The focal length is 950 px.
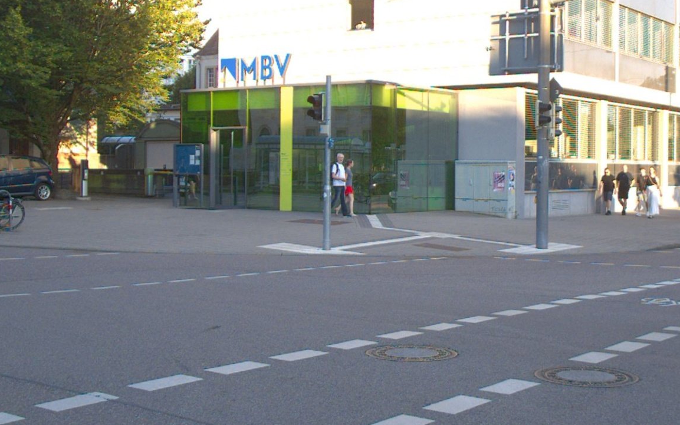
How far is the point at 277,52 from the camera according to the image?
36442mm

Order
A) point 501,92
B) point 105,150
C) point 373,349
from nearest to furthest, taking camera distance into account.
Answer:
1. point 373,349
2. point 501,92
3. point 105,150

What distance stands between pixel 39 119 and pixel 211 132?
365 inches

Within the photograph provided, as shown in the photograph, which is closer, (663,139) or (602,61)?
(602,61)

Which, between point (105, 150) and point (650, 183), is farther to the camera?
point (105, 150)

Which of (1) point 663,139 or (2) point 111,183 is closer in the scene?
(1) point 663,139

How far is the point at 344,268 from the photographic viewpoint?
16148 mm

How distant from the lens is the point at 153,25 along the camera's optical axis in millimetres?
36427

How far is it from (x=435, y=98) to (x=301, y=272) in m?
17.9

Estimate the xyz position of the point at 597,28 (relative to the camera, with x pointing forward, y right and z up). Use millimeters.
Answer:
(34300, 9463, 6451)

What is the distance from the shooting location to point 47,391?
6727 millimetres

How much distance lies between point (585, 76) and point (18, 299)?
82.0 ft

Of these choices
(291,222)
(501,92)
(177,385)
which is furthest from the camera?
(501,92)

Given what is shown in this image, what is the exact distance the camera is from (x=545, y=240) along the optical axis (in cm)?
2168

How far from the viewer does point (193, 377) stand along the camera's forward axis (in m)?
7.07

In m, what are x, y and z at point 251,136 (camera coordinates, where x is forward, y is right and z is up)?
(31.37, -2.87, 2.37)

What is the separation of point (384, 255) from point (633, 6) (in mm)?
22200

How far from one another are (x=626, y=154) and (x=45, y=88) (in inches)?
885

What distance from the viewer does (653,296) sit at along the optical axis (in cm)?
1210

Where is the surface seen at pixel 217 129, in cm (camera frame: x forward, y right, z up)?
(3244, -411, 267)

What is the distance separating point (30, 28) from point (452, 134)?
15.0 meters

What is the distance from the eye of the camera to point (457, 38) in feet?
103

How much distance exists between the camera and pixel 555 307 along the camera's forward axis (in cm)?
1082
